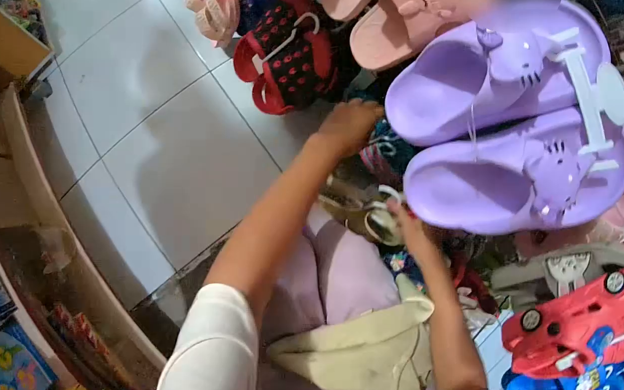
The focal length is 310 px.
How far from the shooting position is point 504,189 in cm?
24.5

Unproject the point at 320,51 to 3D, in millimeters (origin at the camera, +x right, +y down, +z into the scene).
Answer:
(12, -238, 472)

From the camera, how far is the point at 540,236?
13.03 inches

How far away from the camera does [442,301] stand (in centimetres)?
36.3

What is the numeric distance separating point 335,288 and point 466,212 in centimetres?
18.4

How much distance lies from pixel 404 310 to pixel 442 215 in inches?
5.53

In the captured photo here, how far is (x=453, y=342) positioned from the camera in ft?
1.09

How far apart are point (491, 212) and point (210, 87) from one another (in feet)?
2.58

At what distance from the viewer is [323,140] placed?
0.35 metres

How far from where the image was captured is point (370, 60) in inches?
13.83

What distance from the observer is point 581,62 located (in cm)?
15.0

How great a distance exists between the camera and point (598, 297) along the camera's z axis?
177 mm

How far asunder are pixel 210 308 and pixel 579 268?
349mm

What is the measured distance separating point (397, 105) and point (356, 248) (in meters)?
0.18

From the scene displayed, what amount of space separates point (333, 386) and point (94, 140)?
92.5cm

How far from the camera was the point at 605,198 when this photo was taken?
178mm

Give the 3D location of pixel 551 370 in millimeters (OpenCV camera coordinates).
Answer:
(278, 203, 233)

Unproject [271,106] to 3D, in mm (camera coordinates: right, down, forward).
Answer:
(-86, -186, 632)
